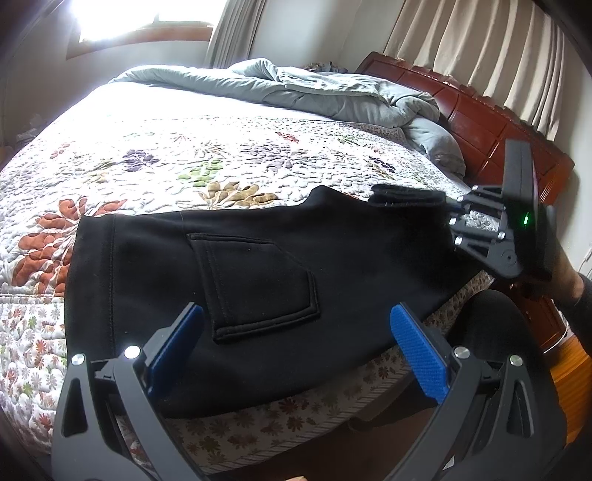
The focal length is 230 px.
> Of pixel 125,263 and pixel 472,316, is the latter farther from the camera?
Yep
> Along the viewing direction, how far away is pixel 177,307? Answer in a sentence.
The distance from the camera to pixel 177,307 is 13.0 cm.
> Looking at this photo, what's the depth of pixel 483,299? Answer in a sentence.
The distance from the camera to pixel 483,299 is 26.6 cm.
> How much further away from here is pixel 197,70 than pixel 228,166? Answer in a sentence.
The range offset of pixel 197,70 beyond pixel 228,166 is 54.5 cm.
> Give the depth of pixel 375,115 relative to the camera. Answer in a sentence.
Measured from the camera, pixel 375,115 is 86.7 cm away.
